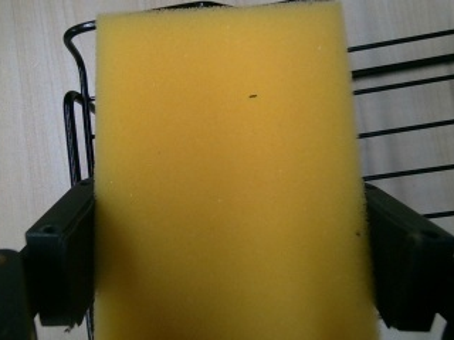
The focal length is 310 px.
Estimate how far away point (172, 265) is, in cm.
7.5
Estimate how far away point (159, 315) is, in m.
0.07
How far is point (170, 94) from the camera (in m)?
0.08
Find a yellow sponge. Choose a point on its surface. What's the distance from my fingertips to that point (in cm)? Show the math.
Where the fingertips would meet: at (215, 187), depth ≈ 11.2 cm
Yellow sponge: at (231, 257), depth ≈ 7.4 cm
Forward = object depth − fingertip depth = 7.4 − 11.2 = -3.8 cm
Right of the fingertips ≈ 0.1 cm
Down from the fingertips ≈ 1.5 cm
Total distance = √(forward² + right² + down²) = √((-3.8)² + 0.1² + 1.5²) = 4.1 cm
